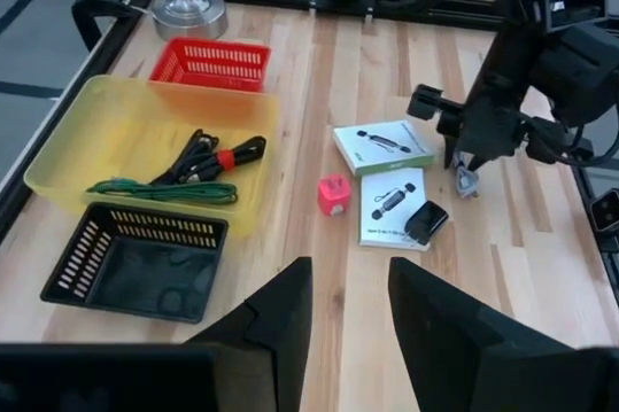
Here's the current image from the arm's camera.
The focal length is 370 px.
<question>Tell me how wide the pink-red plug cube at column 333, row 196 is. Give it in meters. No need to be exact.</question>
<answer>~0.04 meters.</answer>
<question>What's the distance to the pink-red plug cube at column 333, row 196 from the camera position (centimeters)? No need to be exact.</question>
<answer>~44 centimeters.</answer>
